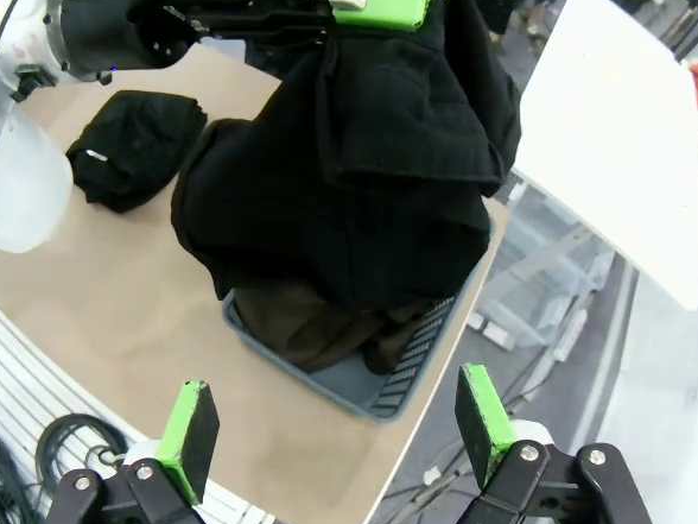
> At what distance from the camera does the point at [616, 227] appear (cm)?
77.0 cm
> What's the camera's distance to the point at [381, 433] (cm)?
54.1 cm
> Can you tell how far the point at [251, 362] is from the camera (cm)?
54.6 cm
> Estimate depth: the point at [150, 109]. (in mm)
600 mm
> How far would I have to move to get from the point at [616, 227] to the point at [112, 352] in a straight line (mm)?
927 mm
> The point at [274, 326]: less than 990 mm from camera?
yes
